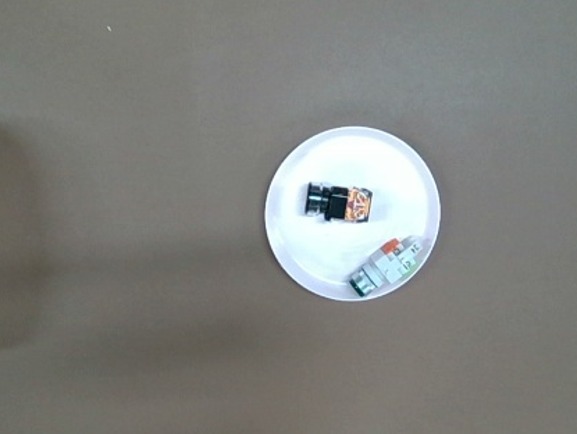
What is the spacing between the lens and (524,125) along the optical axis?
0.573m

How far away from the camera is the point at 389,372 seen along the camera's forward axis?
60.5cm

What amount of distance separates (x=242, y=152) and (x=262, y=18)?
0.449 ft

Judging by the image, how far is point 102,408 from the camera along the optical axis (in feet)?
2.025

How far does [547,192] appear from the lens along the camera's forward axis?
57.9 centimetres

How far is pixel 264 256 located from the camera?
1.951 feet

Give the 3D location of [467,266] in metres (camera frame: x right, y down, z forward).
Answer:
(0.198, 0.055, 0.590)

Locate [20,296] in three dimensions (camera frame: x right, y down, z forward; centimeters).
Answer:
(-30.6, 9.1, 60.5)

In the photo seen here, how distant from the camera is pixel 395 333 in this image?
60.0cm

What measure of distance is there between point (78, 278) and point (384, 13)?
1.430 feet

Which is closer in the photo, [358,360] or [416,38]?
[416,38]

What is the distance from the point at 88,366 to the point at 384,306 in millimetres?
348

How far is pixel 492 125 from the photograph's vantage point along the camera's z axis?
57.4cm

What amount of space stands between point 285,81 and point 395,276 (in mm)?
233

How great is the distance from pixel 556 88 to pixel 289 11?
11.34 inches

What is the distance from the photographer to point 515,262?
0.588 meters

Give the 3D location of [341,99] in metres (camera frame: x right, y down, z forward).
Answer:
(0.055, -0.122, 0.575)

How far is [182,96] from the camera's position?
1.897ft

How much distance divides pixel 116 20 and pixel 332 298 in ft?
1.213
